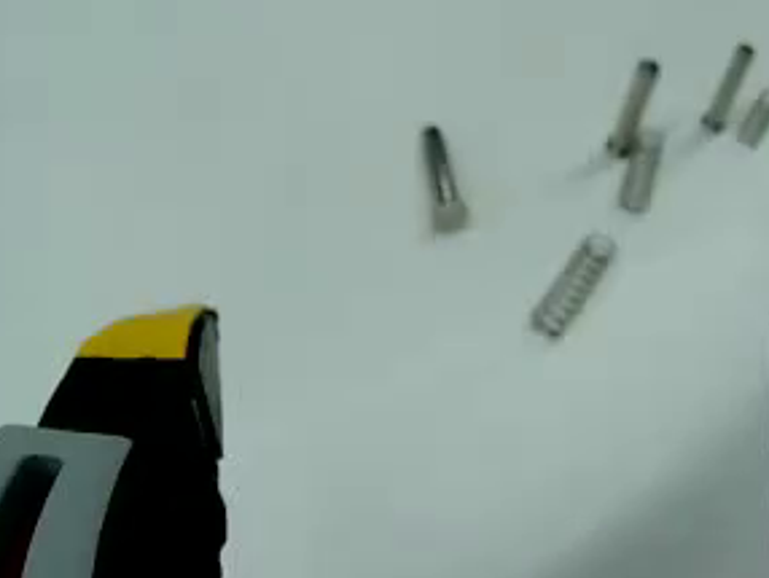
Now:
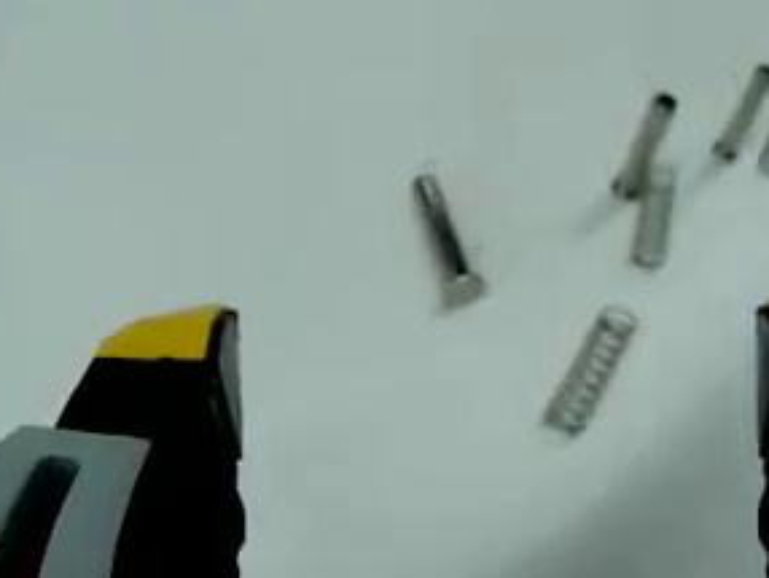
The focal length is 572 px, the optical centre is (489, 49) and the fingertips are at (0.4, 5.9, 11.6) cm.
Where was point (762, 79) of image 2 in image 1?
[742, 57]
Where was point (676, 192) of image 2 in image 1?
[663, 152]
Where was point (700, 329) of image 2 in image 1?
[677, 264]
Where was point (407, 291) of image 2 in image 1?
[412, 220]
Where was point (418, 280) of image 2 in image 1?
[416, 212]
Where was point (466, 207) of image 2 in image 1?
[465, 156]
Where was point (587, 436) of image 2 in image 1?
[568, 344]
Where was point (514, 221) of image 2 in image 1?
[511, 170]
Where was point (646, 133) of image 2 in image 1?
[633, 95]
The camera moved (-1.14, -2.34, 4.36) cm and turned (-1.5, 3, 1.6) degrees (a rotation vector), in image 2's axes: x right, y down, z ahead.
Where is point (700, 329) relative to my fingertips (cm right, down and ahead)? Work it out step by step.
Match in image 1: (677, 264)
Lens distortion: too large to triangulate
Estimated depth ≈ 20.3 cm
Right of the camera ≈ 8.7 cm
Down from the camera ≈ 11.5 cm
From the fingertips = (right, down, depth) − fingertips = (8.7, 11.5, 20.3) − (0.4, 5.9, 11.6) = (8.3, 5.6, 8.7) cm
Between the fingers? no
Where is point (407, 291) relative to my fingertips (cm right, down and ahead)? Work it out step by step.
Match in image 1: (412, 220)
Lens distortion: too large to triangulate
Estimated depth ≈ 20.5 cm
Right of the camera ≈ -3.2 cm
Down from the camera ≈ 9.4 cm
From the fingertips = (right, down, depth) − fingertips = (-3.2, 9.4, 20.5) − (0.4, 5.9, 11.6) = (-3.6, 3.5, 8.9) cm
Between the fingers? no
